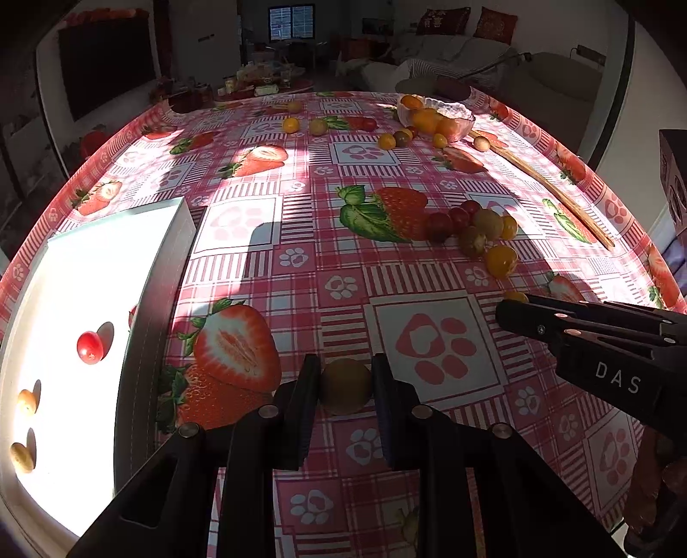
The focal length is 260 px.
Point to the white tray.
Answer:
[86,300]

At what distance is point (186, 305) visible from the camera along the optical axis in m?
0.150

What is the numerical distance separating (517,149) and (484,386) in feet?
1.498

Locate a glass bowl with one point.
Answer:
[433,117]

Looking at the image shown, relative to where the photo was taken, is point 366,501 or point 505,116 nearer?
point 366,501

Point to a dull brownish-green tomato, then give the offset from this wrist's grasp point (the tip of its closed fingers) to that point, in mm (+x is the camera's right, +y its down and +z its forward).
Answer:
[346,385], offset (0, 3, -25)

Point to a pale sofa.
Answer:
[450, 47]

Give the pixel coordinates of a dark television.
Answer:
(107, 64)

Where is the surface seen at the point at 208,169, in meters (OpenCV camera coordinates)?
(-0.164, -0.148, 0.259)

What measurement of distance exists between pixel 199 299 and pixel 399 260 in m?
0.136

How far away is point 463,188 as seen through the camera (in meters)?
0.245

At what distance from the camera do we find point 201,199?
0.221 meters

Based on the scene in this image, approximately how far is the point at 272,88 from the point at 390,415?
1870mm

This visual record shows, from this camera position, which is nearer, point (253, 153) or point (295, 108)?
point (253, 153)

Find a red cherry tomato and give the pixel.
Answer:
(89, 347)

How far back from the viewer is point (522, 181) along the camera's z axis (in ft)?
0.917

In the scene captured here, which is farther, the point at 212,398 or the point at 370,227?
the point at 370,227

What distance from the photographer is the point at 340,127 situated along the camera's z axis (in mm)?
336

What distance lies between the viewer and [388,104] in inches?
17.41

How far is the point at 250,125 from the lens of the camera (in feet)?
1.154

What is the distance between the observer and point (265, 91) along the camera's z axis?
1264 millimetres

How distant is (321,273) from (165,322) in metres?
0.106

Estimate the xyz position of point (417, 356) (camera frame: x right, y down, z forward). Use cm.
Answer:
(3.9, 3.4, 13.7)
